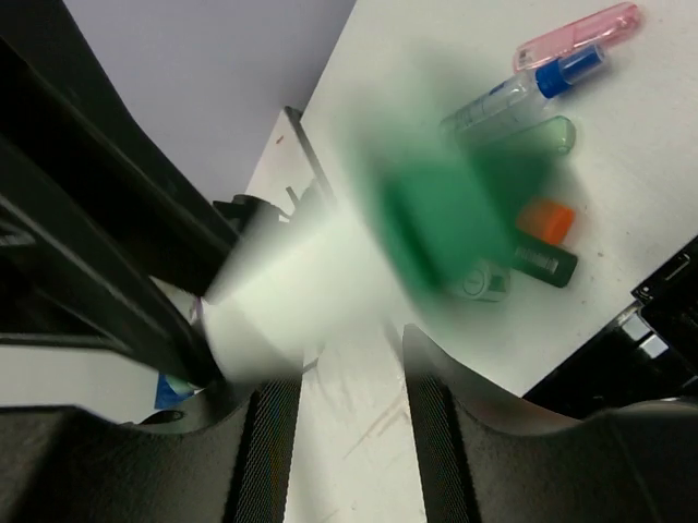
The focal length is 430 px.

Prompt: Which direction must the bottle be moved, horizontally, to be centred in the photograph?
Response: left

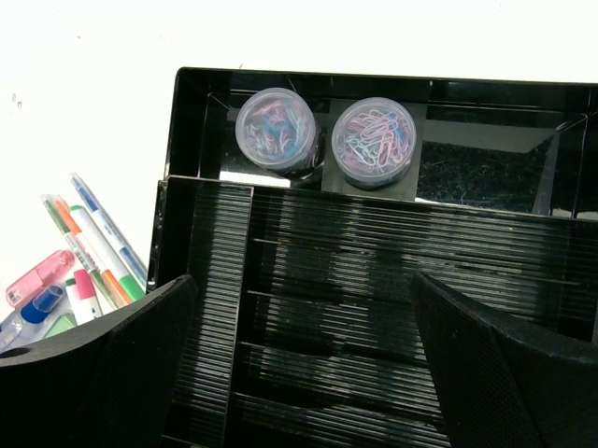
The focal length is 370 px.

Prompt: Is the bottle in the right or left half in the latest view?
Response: left

